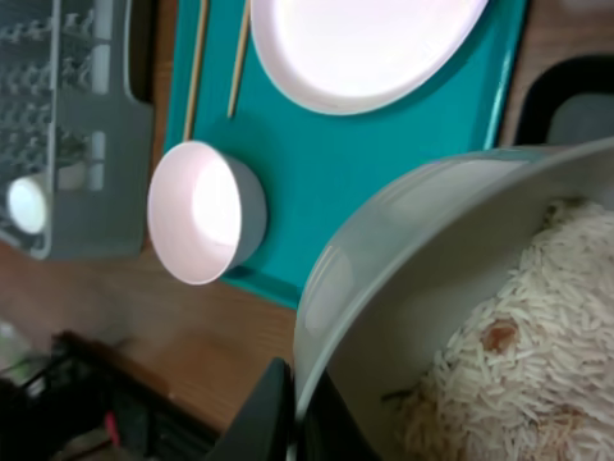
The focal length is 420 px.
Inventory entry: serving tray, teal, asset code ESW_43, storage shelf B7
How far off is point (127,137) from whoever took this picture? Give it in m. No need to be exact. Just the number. 0.42
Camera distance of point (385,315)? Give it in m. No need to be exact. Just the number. 0.12
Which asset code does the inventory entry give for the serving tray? ESW_43
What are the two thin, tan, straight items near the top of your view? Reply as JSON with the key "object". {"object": "chopsticks"}
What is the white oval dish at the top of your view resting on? It is resting on the teal tray.
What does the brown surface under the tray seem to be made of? It seems to be made of wood.
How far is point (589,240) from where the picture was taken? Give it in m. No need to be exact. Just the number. 0.12
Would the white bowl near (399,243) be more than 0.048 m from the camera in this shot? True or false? true
